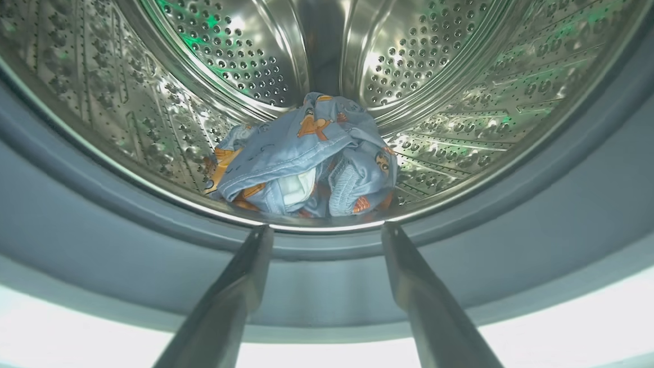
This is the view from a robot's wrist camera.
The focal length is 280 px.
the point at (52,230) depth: 13 centimetres
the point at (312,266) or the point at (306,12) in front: the point at (312,266)
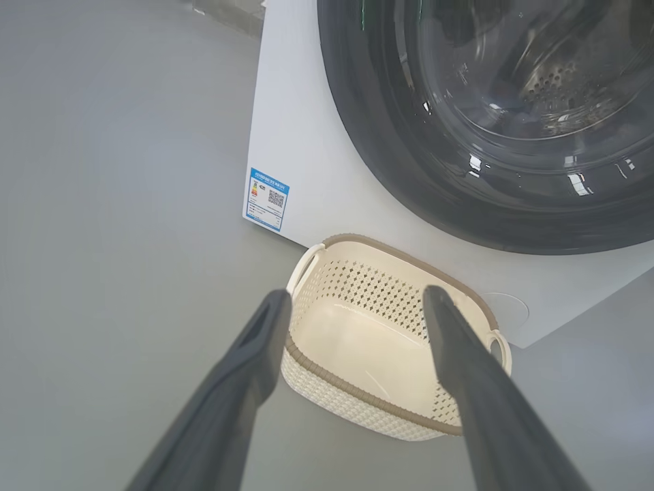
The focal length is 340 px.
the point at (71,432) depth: 37 centimetres
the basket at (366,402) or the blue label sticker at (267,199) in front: the basket
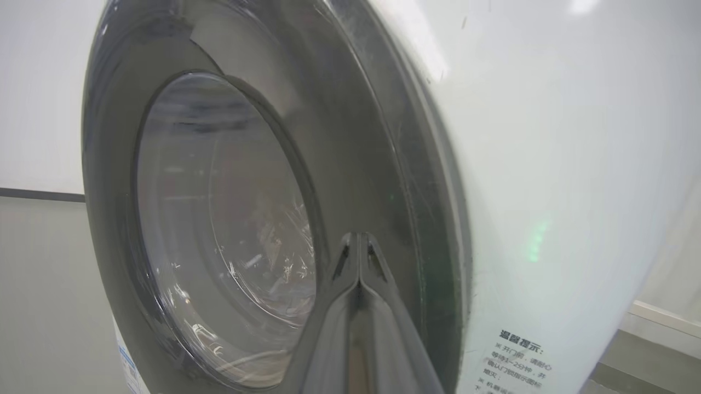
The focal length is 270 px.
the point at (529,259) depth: 11 centimetres
